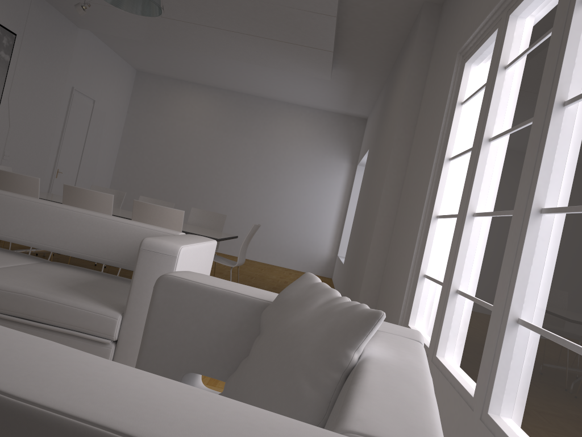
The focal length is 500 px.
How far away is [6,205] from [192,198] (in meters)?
8.14

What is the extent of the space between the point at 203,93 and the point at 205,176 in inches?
71.3

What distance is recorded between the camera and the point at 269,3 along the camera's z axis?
5561 millimetres

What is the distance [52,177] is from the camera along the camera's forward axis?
8645 millimetres

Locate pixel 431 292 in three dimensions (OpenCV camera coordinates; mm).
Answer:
(889, 538, 3198)

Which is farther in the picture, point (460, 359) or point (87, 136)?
point (87, 136)

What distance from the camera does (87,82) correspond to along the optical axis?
9.14 metres

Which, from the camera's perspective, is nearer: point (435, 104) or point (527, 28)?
point (527, 28)

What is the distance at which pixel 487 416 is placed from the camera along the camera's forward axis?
1.84m

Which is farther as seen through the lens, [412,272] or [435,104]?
[435,104]

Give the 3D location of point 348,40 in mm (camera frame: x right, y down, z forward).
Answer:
(756, -2189, 6602)

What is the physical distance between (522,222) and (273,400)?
130 centimetres

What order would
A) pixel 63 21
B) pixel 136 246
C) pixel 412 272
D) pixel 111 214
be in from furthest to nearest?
pixel 63 21 > pixel 111 214 > pixel 412 272 > pixel 136 246

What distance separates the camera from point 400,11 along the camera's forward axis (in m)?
5.44

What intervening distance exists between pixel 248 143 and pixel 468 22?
7.63m

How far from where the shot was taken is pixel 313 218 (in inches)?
427

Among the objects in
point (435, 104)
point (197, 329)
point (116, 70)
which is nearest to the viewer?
point (197, 329)

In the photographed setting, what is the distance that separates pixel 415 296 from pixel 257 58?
5267 mm

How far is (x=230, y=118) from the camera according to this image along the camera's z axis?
11.0m

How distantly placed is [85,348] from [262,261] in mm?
8722

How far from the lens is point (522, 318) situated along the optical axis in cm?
183

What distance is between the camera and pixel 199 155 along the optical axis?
11.0 m

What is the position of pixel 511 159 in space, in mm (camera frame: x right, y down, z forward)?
(1006, -220, 2296)
